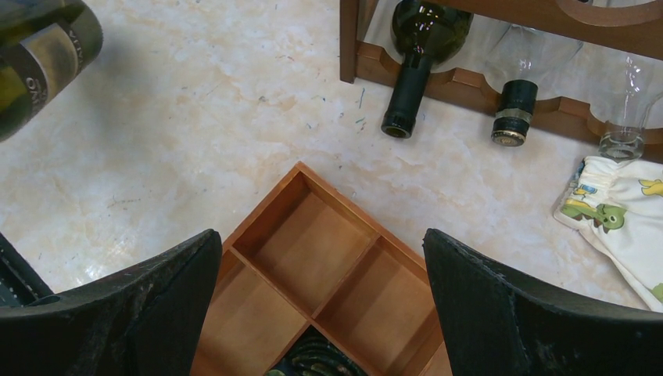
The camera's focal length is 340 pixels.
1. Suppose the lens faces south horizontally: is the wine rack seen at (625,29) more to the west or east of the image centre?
west
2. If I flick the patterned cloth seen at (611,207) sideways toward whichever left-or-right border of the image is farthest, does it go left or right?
left
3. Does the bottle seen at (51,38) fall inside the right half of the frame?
no
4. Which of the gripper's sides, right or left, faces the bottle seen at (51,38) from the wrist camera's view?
left
